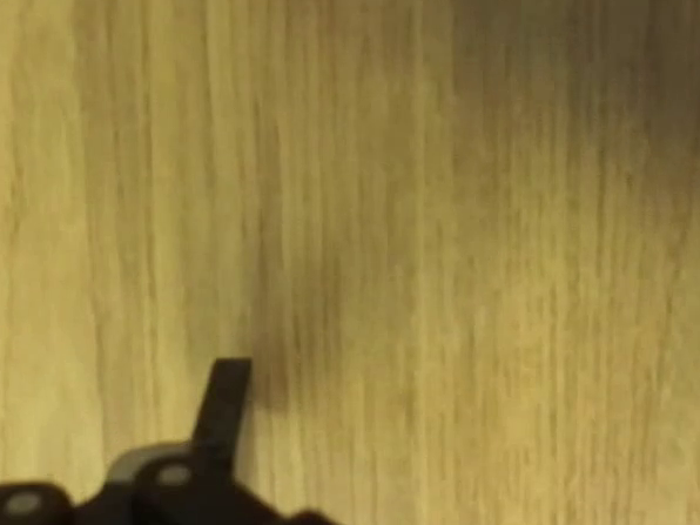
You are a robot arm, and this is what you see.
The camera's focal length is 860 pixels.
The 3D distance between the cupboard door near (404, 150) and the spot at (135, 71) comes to 5.3 centimetres.
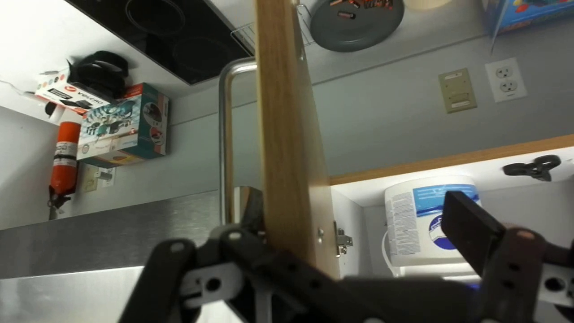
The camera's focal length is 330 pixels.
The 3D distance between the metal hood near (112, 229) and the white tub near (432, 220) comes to 46.9 centimetres.
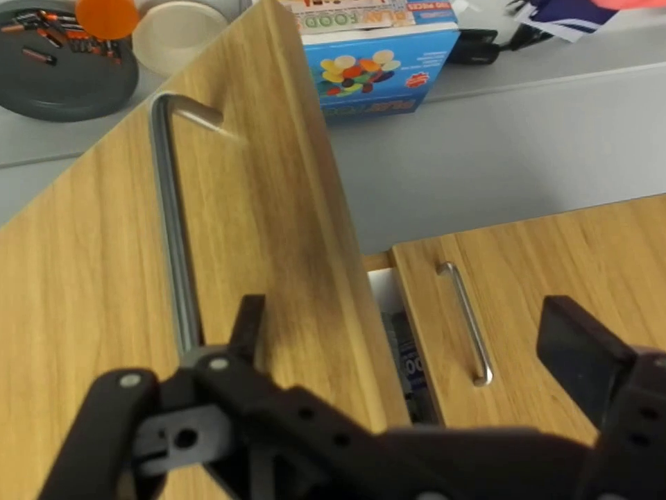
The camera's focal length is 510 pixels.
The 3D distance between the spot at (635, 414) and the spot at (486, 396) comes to 35.3 centimetres.
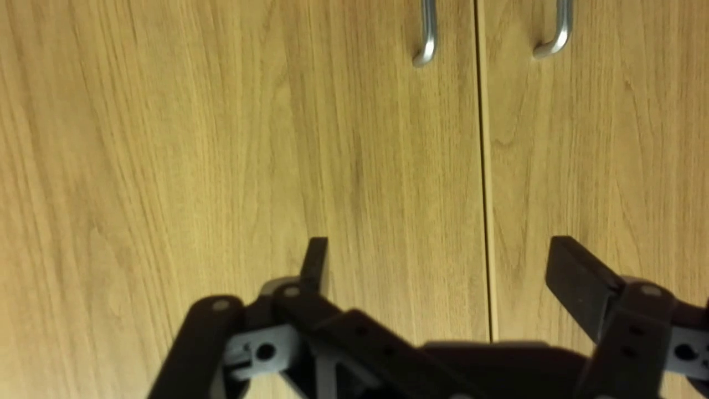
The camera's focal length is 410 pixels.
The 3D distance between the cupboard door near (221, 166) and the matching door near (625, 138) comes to 25.9 centimetres.
